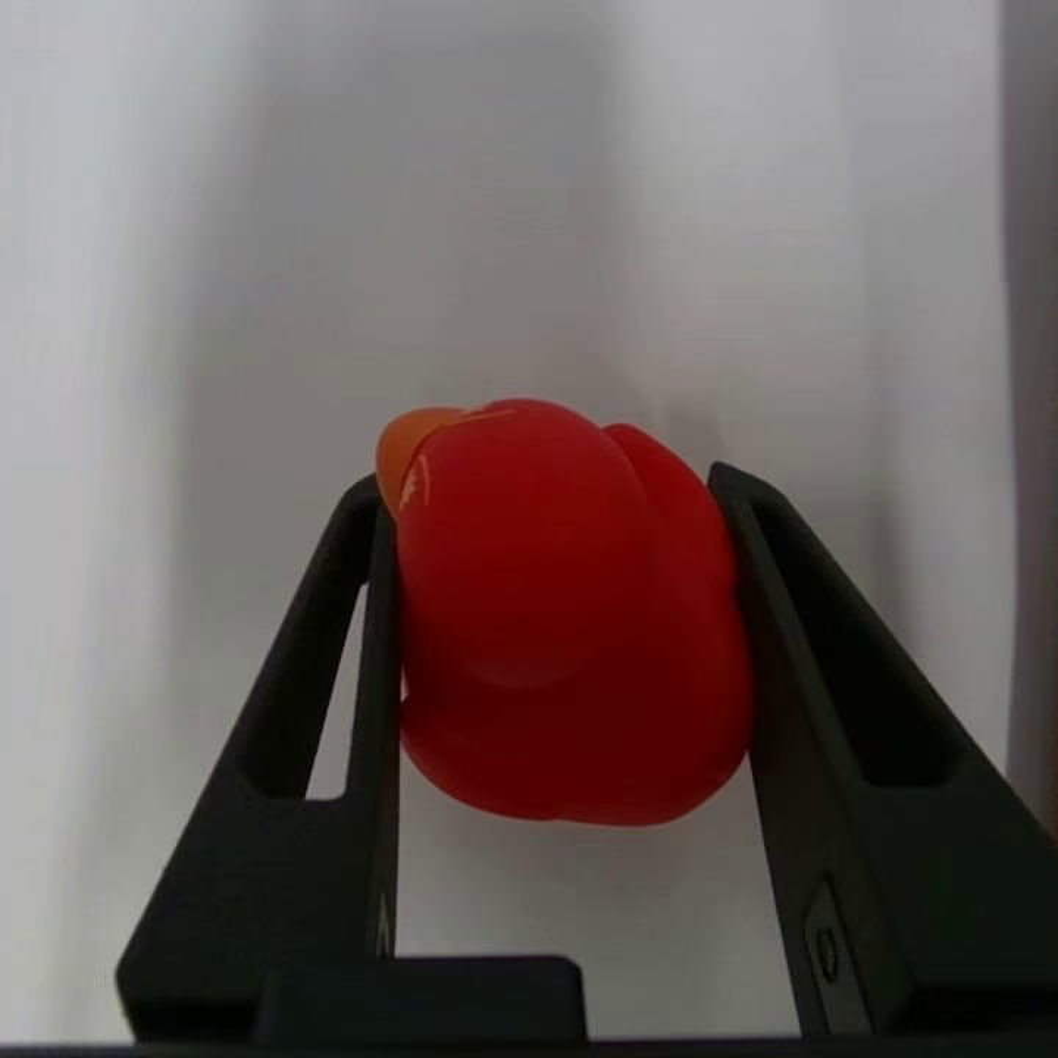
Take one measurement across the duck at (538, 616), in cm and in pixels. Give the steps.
Actual size ≈ 3.6 cm
Edges: (401, 628), (735, 599)
Apparent size = √((735 - 401)² + (628 - 599)²) = 335 px
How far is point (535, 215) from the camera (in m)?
0.15
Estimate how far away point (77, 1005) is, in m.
0.14
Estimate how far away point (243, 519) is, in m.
0.15
